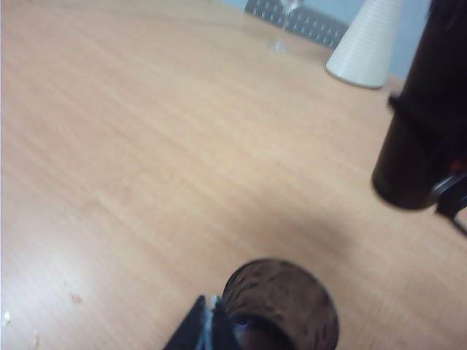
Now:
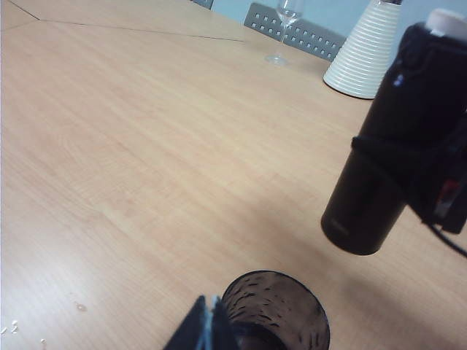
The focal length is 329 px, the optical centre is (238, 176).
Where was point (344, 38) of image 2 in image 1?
[345, 26]
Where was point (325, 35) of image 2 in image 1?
[326, 23]
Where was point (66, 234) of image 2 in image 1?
[61, 222]
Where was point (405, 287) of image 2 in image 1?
[411, 279]
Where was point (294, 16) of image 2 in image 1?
[296, 2]
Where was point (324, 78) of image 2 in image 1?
[326, 66]
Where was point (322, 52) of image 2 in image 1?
[324, 40]
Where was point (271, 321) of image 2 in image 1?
[275, 312]
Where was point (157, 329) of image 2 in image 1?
[156, 321]
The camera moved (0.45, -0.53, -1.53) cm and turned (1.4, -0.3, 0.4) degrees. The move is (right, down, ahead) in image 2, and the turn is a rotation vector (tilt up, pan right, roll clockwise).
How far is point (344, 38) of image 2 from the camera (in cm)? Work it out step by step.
Match in image 1: (345, 26)
Lens distortion: small
With the camera's turn undone = (345, 26) rotated by (-1.4, 0.3, -0.4) degrees = (345, 35)
Parallax in y = 35 - 38 = -3 px, too small to triangulate
Depth by eye ~ 115.8 cm
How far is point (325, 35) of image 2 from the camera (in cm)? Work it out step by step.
Match in image 1: (326, 23)
Lens distortion: small
With the camera's turn undone = (326, 23) rotated by (-1.4, 0.3, -0.4) degrees = (326, 32)
Parallax in y = 32 - 35 = -3 px, too small to triangulate
Depth by eye ~ 118.5 cm
